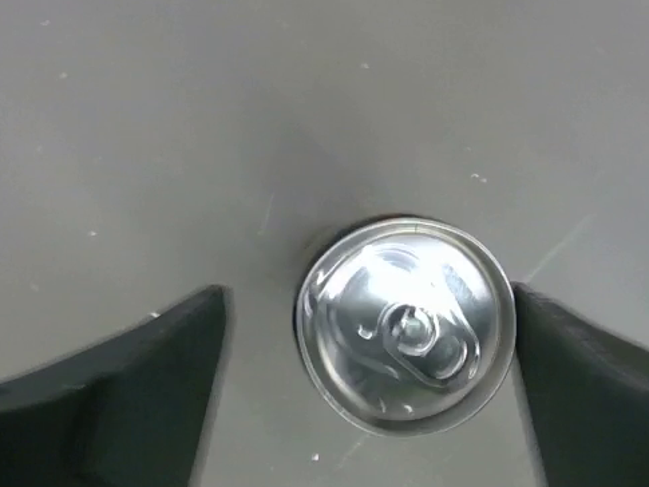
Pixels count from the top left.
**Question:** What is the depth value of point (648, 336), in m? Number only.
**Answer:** 0.280

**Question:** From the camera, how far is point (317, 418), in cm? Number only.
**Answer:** 26.8

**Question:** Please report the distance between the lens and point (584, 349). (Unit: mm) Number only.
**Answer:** 92

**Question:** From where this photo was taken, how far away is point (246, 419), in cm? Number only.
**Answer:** 26.6

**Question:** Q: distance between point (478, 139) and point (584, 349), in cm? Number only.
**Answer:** 20.4

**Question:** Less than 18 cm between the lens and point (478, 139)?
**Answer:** No.

